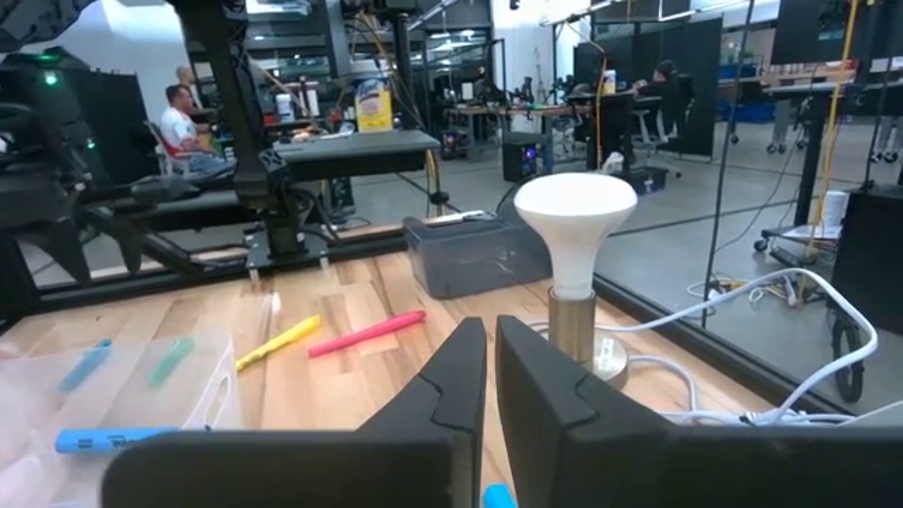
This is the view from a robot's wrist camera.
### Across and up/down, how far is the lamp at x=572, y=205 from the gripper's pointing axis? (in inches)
To line the gripper up with the lamp at x=572, y=205 in its own frame, it should move 3.2 inches to the right and 1.1 inches down.

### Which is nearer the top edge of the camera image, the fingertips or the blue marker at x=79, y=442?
The fingertips are closer to the top edge than the blue marker at x=79, y=442.

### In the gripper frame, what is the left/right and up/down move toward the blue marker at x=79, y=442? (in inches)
The sideways and vertical offset from the gripper's axis to the blue marker at x=79, y=442 is 11.6 inches to the left and 8.0 inches down.

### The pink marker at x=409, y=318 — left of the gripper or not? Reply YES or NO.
YES

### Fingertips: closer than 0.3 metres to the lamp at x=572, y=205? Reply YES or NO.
YES

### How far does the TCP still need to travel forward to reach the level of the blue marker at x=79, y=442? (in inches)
About 7.1 inches.

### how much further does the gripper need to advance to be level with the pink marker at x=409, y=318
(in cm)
37.1 centimetres.

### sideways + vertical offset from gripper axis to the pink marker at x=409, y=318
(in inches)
The gripper should go 2.1 inches to the left and 7.7 inches down.

